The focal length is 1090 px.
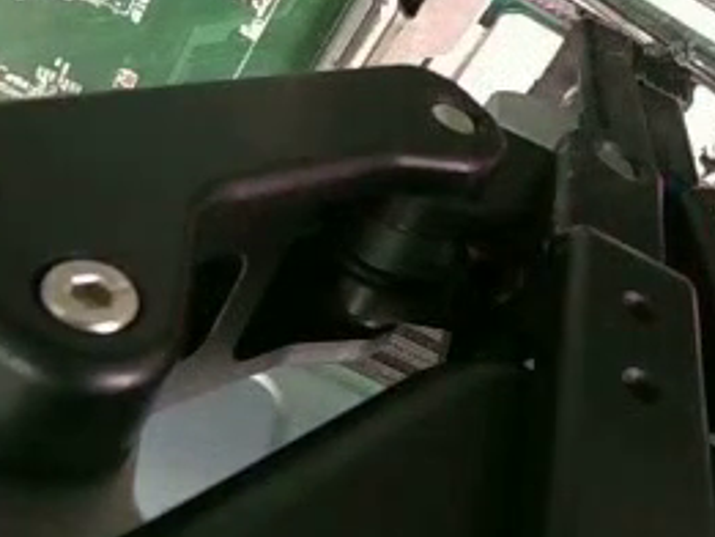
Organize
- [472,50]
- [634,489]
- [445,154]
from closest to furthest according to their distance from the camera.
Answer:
1. [634,489]
2. [445,154]
3. [472,50]

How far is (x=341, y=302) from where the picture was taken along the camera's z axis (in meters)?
0.110

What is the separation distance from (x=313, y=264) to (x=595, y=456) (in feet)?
0.136

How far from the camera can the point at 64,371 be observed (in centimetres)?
7.1

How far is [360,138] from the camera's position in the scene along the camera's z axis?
0.102 metres

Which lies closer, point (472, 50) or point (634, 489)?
point (634, 489)

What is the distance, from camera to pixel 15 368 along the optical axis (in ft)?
0.233

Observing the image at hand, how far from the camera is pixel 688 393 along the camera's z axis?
84mm

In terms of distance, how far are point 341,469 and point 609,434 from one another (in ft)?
0.061

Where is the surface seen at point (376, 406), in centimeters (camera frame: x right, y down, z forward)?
(0.2, 1.0, 8.4)

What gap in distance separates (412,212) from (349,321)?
0.042 ft

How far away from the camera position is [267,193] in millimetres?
93

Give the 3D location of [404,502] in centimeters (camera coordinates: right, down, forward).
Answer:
(0.3, 1.6, 7.5)

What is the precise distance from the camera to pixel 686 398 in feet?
0.271

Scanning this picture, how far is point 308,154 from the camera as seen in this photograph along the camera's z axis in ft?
0.317

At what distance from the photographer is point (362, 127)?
0.104m

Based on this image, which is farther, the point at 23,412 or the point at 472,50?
the point at 472,50

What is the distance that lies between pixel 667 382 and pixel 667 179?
0.157 feet

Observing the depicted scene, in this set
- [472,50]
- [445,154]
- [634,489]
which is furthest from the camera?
[472,50]

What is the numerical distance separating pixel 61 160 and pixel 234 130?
0.016 meters

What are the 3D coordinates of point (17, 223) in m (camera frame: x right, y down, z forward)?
(-0.023, -0.003, 0.078)
